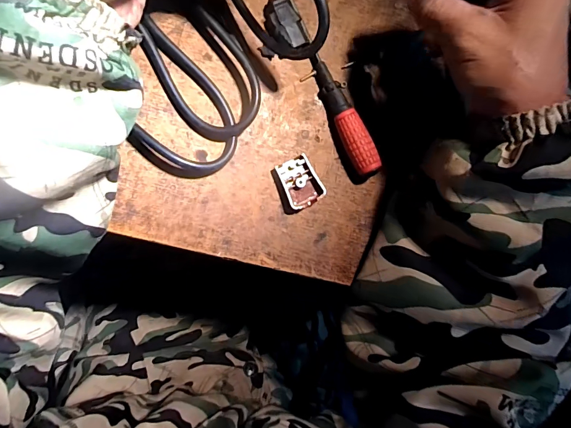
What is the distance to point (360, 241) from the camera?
33.0cm

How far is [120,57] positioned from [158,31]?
87 millimetres

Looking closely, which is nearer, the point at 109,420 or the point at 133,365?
the point at 109,420

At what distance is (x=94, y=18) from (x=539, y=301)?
1.040ft

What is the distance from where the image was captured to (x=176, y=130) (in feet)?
0.957

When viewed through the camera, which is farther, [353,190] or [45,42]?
[353,190]

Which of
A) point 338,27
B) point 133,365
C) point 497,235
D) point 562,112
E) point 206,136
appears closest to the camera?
point 562,112

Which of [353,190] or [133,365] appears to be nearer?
[353,190]

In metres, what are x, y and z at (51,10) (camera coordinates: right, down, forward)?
(-0.115, -0.100, 0.179)

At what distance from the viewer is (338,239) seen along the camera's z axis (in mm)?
326

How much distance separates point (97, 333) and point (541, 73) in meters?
0.583

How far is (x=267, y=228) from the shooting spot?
310 mm

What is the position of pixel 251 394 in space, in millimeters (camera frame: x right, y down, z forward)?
(-45, 234, 481)

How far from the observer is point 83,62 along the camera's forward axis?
0.188 m

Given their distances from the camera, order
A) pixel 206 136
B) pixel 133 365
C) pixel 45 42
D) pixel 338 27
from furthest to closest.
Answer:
pixel 133 365 > pixel 338 27 > pixel 206 136 > pixel 45 42

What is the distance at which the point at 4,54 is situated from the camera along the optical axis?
17.0 cm

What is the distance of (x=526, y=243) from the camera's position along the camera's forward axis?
23.7 cm

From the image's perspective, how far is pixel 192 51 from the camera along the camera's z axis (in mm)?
295

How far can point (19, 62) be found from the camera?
0.178 m

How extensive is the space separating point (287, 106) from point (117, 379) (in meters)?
0.401

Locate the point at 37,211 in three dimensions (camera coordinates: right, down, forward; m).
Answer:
(-0.144, -0.001, 0.211)

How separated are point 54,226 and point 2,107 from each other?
7.4 cm

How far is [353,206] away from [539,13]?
6.99 inches
